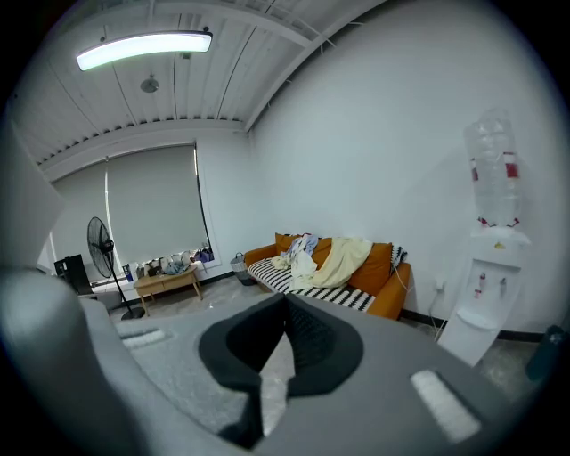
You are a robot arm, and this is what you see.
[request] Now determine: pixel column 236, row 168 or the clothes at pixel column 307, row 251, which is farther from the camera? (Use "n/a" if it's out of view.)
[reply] pixel column 236, row 168
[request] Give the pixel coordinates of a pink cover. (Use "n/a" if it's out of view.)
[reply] n/a
